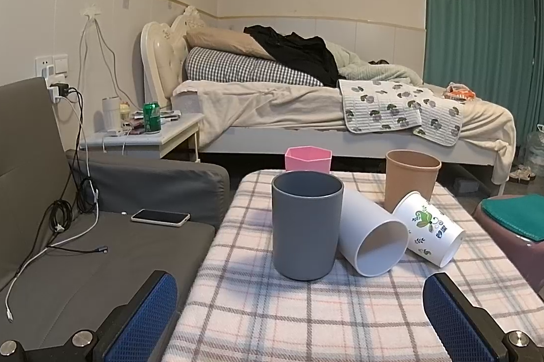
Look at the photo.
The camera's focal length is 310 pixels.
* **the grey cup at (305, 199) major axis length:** 0.115 m
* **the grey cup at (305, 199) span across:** 0.064 m
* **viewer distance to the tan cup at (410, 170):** 0.408 m
